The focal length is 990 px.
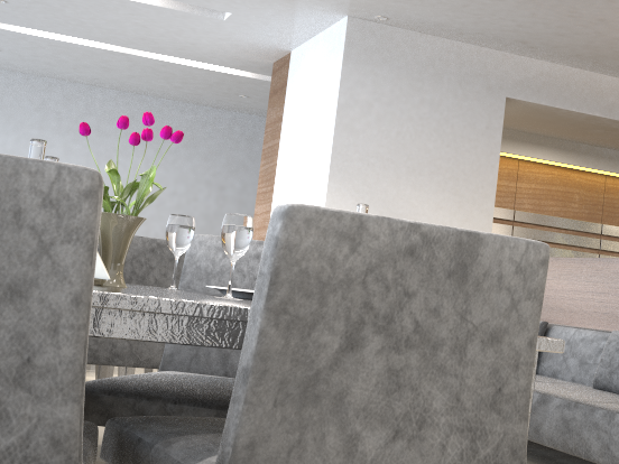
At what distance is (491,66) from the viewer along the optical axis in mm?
6932

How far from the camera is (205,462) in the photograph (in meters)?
1.20

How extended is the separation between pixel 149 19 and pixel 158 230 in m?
3.68

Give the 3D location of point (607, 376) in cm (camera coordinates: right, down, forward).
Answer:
(138, 67, 453)

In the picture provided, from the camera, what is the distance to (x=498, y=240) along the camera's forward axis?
1209mm

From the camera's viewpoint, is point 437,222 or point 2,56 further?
point 2,56

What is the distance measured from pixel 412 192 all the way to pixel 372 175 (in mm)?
308

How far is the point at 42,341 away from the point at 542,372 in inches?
181

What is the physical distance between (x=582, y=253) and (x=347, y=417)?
308 inches

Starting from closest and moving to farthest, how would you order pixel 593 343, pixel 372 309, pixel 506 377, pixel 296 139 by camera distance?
pixel 372 309 < pixel 506 377 < pixel 593 343 < pixel 296 139

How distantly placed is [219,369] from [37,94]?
876cm

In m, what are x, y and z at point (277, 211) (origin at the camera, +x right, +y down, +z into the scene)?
(-0.03, -0.02, 1.11)

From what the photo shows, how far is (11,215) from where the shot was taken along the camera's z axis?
3.18 feet

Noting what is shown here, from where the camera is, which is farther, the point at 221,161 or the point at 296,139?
the point at 221,161

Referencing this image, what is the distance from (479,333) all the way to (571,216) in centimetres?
768

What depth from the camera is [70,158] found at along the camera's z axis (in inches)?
413

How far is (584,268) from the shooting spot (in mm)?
5372

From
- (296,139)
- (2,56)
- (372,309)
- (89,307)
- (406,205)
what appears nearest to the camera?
(89,307)

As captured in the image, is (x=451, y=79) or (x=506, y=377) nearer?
(x=506, y=377)

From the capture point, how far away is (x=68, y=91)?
34.4 feet

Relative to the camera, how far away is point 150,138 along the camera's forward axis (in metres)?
1.63

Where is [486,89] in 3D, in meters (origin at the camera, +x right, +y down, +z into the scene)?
(1.25, -1.01, 6.92)

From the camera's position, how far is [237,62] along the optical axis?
8.49 meters
